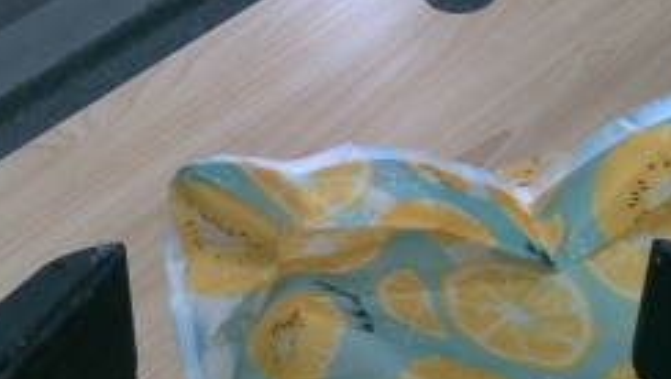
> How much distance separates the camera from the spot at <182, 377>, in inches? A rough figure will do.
Roughly 11 inches.
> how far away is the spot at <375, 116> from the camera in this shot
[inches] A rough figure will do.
Roughly 13 inches.
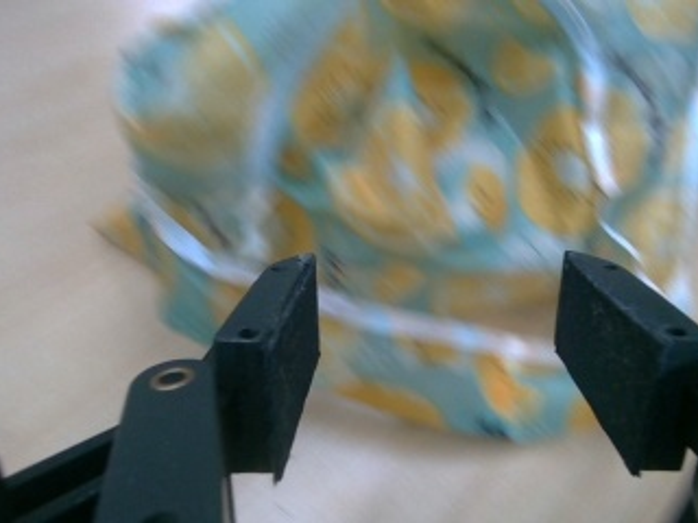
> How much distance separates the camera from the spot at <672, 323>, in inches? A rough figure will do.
Roughly 3 inches.
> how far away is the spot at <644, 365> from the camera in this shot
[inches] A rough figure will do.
Roughly 3 inches.
